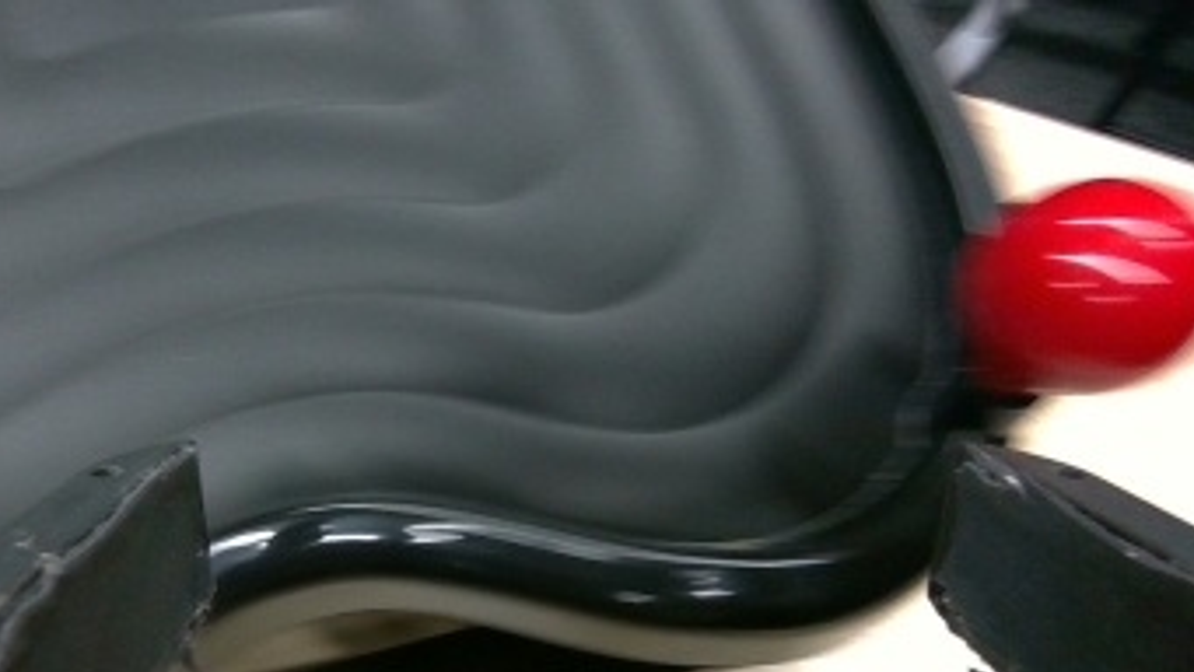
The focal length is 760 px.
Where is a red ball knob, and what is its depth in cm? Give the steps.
Position in the image: (1083, 281)
Edge pixels: (1067, 189), (1104, 385)
Span in the image = sqrt((1104 - 1067)^2 + (385 - 189)^2) = 199 px
True span: about 3.0 cm
Depth = focal length * true span / span in the image = 760 * 3.0 / 199 = 11.5 cm
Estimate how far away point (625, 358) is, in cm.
15.9
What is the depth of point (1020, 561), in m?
0.076
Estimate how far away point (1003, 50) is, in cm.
138.0
